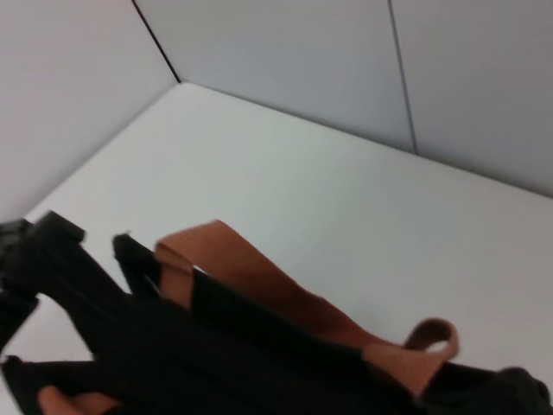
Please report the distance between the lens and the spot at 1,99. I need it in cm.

62.6 centimeters.

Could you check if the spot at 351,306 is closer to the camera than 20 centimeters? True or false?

False.

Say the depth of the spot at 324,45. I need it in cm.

51.3 centimeters.

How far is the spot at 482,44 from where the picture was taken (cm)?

38.7 centimeters.

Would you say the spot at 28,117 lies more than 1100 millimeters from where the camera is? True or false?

False.

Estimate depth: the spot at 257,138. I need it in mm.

646 millimeters.

